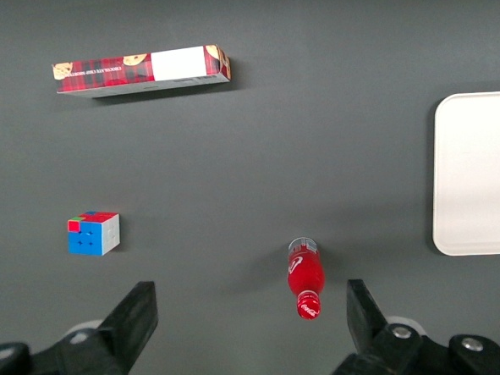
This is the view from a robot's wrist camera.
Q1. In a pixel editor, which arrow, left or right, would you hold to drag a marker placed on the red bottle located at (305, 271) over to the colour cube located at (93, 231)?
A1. Left.

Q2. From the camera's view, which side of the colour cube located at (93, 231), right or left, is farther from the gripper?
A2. Left.

